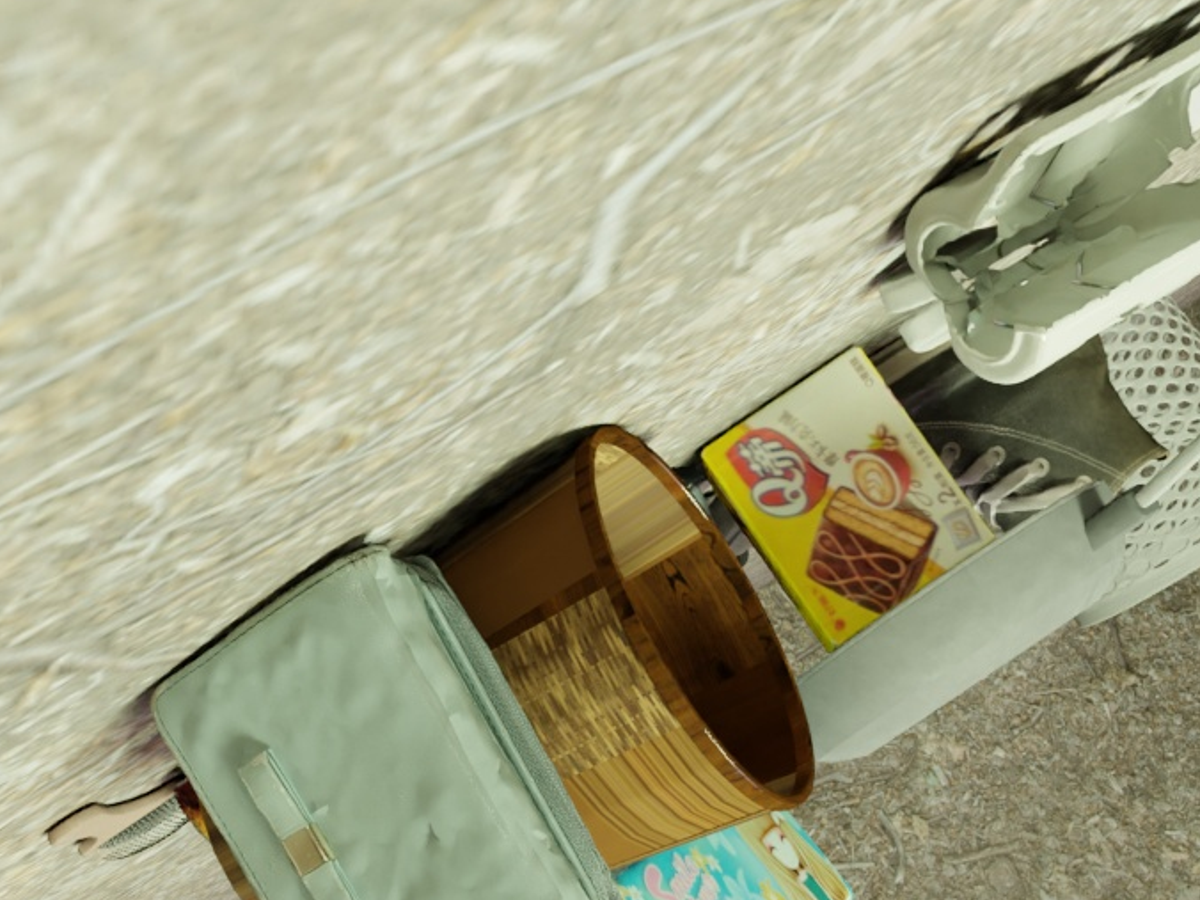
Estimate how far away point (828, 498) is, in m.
0.68
